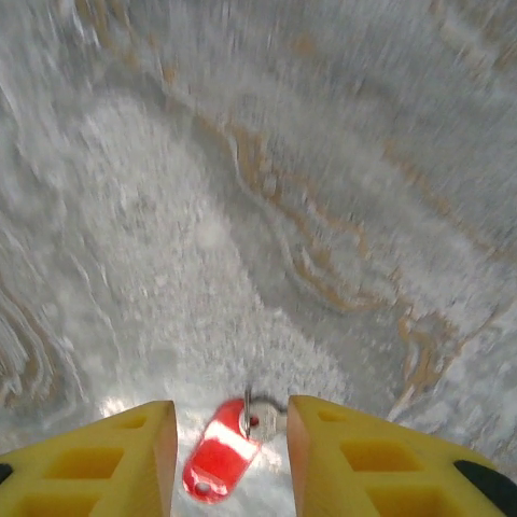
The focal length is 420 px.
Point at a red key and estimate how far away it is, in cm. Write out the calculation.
Location: (222, 457)
Opposite edges: (201, 438), (247, 467)
Size in pixels = √((247 − 201)² + (467 − 438)²) = 54 px
Real size ≈ 2.2 cm
Depth = focal length × real size ÷ size in pixels = 420 × 2.2 ÷ 54 = 17.1 cm
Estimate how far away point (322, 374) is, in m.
0.164
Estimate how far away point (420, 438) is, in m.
0.070
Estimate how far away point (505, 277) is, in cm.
15.1
